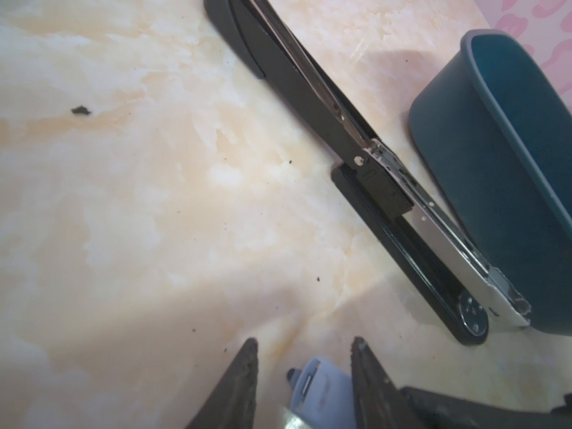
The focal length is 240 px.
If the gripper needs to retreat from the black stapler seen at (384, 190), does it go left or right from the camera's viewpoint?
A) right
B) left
B) left
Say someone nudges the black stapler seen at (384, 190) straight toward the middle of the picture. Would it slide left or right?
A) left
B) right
A) left
